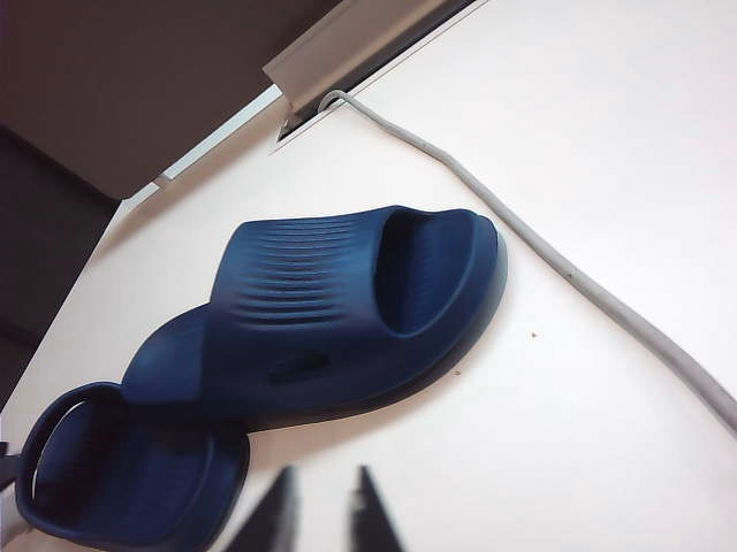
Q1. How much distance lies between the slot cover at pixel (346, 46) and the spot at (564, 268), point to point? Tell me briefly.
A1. It's about 19.3 inches.

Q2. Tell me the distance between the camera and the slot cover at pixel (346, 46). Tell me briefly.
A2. Estimated at 25.3 inches.

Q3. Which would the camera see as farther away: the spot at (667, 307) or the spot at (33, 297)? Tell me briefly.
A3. The spot at (33, 297), I'd say.

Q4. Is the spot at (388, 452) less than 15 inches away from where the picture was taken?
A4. yes

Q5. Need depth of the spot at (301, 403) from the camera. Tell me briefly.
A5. Close to 11.3 inches.

